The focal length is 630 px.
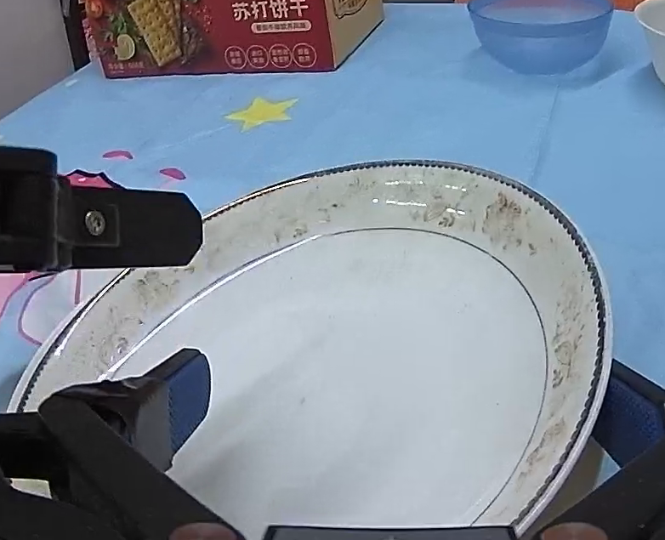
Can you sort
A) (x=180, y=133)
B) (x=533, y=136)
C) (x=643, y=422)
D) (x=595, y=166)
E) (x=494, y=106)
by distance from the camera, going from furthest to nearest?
(x=180, y=133) → (x=494, y=106) → (x=533, y=136) → (x=595, y=166) → (x=643, y=422)

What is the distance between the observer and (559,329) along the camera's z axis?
13.9cm

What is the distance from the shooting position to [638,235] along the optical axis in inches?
9.93

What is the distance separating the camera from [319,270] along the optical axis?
0.198 meters

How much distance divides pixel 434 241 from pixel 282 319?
51mm

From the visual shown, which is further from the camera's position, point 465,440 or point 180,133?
point 180,133

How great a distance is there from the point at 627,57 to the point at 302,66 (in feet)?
0.788

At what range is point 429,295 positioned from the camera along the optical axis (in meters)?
0.175

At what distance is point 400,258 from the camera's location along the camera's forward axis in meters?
0.188

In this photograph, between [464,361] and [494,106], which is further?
[494,106]

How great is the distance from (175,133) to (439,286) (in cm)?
28.7

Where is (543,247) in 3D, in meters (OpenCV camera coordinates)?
(0.054, -0.005, 0.156)

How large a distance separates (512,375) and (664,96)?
0.292 m

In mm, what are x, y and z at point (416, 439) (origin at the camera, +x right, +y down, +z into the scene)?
(19, 41, 147)

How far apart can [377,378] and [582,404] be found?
65mm

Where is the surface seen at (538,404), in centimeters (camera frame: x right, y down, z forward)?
(4.4, 3.0, 13.1)

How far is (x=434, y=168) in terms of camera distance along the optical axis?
7.40 inches

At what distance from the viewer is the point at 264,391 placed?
0.573 feet

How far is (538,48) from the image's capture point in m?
0.365

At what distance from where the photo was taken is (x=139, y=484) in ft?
0.231

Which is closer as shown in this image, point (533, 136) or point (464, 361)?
point (464, 361)

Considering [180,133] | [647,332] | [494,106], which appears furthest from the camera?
[180,133]

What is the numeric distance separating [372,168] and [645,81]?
272 millimetres
